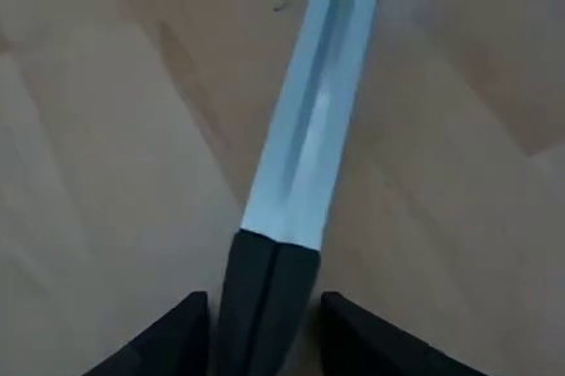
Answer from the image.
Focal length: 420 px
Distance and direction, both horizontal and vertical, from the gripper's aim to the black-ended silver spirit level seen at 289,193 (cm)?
0.4 to the right and 3.2 up

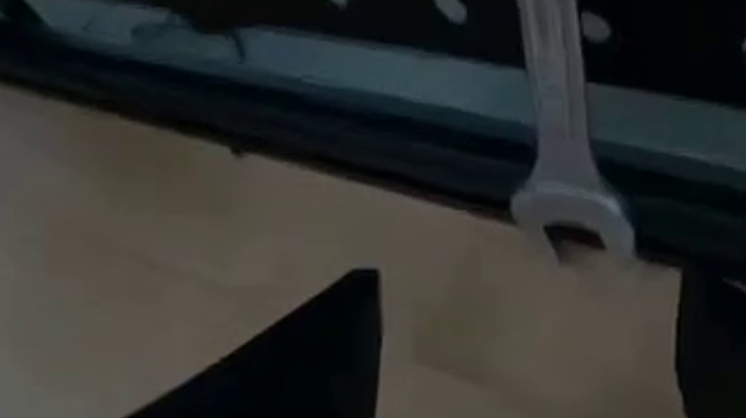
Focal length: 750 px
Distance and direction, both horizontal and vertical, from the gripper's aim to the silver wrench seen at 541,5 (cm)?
0.4 to the right and 3.7 up

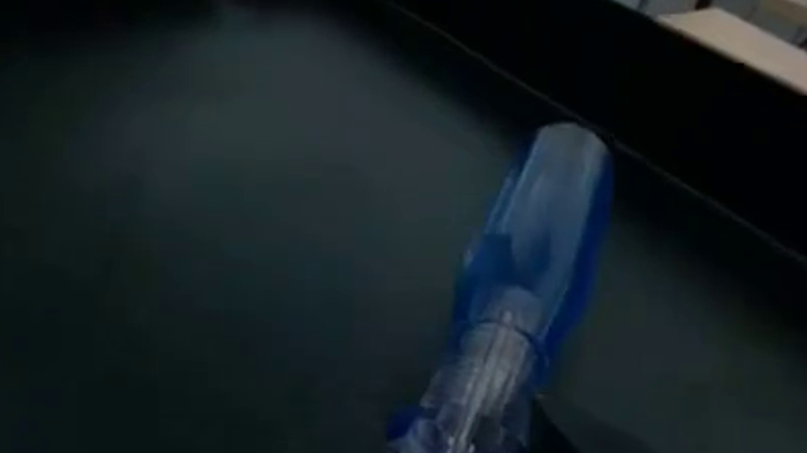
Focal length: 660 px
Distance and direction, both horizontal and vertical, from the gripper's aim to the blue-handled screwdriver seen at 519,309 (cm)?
1.4 to the right and 1.0 up

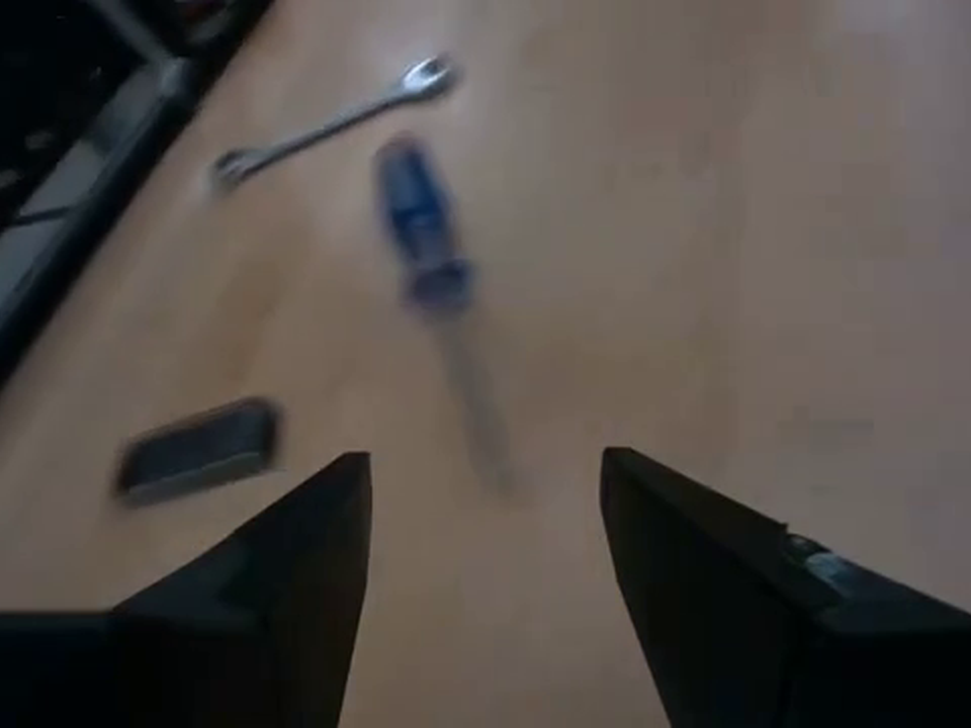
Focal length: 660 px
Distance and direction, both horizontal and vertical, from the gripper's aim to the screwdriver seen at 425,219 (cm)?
1.0 to the left and 2.3 up

